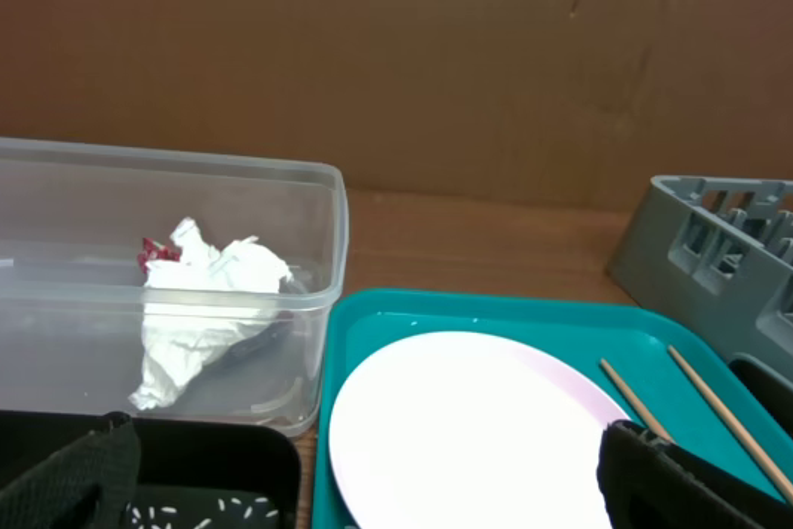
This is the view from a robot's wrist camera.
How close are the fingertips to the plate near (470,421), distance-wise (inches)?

8.9 inches away.

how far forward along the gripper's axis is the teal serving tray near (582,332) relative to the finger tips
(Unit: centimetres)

About 26.8 centimetres.

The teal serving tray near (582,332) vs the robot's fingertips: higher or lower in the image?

The teal serving tray near (582,332) is higher in the image.

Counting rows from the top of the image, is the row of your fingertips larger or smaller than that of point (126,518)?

The row number is smaller for the fingertips.

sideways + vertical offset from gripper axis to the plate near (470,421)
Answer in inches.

The sideways and vertical offset from the gripper's axis to the plate near (470,421) is 2.5 inches right and 5.8 inches down.

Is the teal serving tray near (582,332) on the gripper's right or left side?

Right, no doubt.

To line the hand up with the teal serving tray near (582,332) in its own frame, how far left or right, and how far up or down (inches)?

The gripper should go 7.0 inches right and 6.0 inches down.

